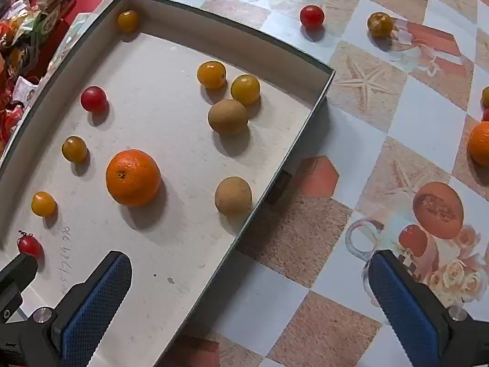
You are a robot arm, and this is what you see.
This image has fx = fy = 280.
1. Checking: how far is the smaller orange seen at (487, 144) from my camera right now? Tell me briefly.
The depth is 16.3 cm.
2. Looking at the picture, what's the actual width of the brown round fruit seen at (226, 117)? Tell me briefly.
Best guess: 2.7 cm.
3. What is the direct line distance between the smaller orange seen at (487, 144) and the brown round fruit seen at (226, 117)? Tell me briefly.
The distance is about 20.3 cm.
